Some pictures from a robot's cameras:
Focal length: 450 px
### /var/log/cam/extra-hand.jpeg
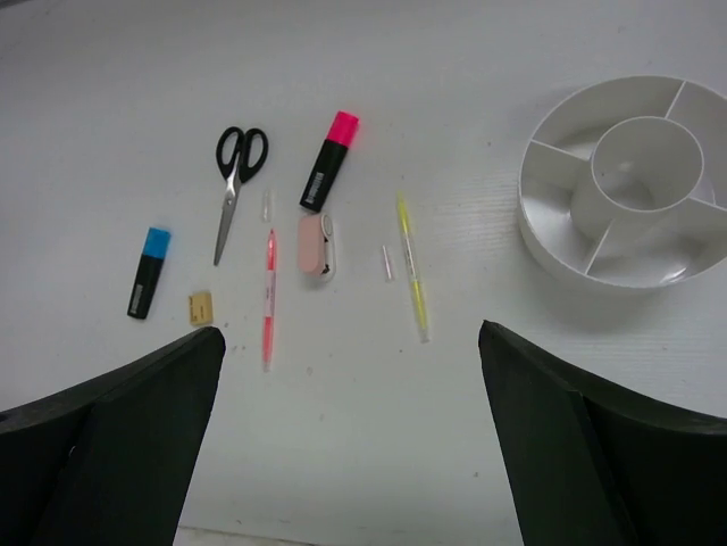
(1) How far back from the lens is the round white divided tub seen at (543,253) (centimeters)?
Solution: 32.7 centimeters
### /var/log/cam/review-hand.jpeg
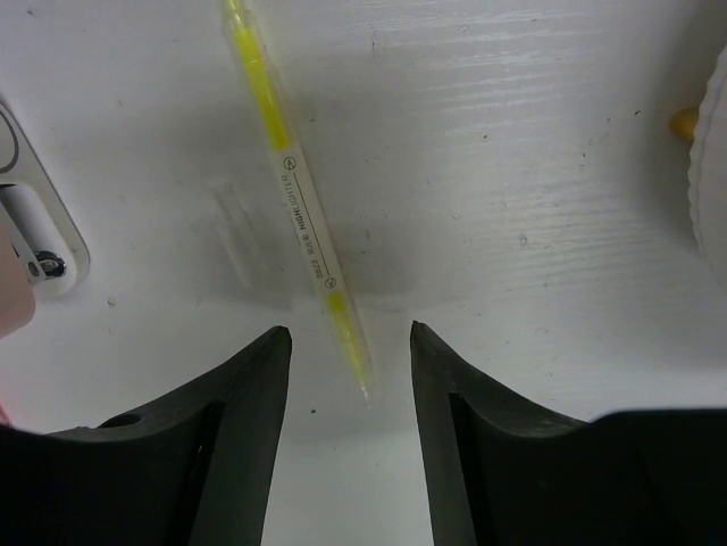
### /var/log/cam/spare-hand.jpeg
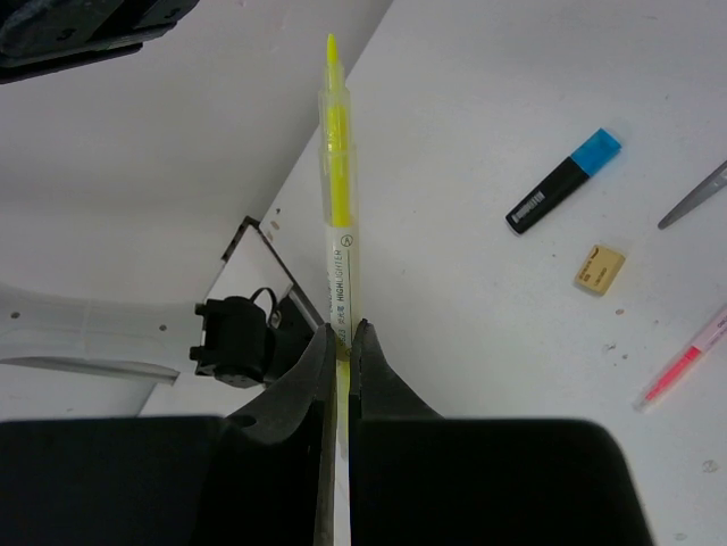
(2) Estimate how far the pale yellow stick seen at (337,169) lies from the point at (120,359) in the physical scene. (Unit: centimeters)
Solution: 40.2 centimeters
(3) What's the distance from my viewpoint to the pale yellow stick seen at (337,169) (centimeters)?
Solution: 11.3 centimeters
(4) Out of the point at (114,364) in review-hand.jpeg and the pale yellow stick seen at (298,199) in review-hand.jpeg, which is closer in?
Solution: the pale yellow stick seen at (298,199) in review-hand.jpeg
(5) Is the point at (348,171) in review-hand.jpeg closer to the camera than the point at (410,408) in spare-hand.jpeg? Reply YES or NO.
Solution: NO
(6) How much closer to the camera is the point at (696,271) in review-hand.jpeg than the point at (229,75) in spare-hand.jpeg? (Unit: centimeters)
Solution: 49.5 centimeters
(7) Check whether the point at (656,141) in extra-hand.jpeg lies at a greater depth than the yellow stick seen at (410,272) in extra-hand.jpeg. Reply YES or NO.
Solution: NO
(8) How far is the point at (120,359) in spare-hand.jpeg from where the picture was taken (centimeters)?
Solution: 42.7 centimeters
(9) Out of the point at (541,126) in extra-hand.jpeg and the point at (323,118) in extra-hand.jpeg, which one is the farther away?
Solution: the point at (323,118) in extra-hand.jpeg
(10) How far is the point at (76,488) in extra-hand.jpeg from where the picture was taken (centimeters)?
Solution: 7.5 centimeters
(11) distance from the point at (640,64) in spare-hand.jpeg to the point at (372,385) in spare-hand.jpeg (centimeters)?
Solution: 40.7 centimeters
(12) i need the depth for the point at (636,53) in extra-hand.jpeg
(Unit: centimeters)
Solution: 40.0 centimeters
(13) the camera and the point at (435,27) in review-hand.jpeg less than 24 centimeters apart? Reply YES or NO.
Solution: YES
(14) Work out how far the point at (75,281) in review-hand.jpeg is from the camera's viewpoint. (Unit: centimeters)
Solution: 15.0 centimeters
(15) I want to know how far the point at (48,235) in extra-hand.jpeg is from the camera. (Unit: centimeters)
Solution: 57.8 centimeters
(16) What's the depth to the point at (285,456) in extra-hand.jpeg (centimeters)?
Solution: 44.0 centimeters
